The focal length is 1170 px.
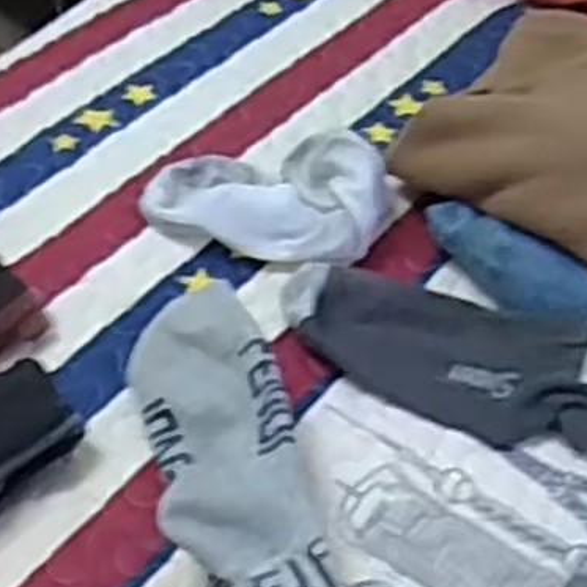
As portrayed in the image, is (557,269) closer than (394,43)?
Yes

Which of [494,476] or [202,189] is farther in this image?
[202,189]

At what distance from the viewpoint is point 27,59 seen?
805 mm

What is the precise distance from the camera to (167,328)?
0.59 metres

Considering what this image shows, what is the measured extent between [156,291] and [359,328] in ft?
0.37

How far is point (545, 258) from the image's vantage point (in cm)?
62.7

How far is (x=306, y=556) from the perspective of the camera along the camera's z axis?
485mm

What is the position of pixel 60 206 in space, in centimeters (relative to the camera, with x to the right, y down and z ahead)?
(-13.9, -5.1, 69.3)

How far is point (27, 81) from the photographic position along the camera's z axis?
77.7 centimetres

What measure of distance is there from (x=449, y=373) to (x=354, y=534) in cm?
10.7

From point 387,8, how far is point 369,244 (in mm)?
295

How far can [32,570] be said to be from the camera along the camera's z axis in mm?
532

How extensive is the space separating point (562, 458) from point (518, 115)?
18.4 centimetres

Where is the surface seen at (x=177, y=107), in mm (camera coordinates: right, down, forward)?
(-77, -123, 767)

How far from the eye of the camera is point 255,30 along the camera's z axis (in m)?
0.84

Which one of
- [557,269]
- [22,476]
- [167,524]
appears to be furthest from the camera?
[557,269]

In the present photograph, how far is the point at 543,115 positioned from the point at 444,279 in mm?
110

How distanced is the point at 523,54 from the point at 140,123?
270 millimetres

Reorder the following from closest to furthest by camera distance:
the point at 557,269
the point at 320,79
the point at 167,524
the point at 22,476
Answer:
the point at 167,524, the point at 22,476, the point at 557,269, the point at 320,79

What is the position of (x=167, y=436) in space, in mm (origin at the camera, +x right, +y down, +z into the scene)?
(-61, 69, 575)

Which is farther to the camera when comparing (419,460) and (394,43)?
(394,43)

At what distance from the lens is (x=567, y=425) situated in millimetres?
600

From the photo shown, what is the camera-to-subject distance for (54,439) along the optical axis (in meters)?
0.55
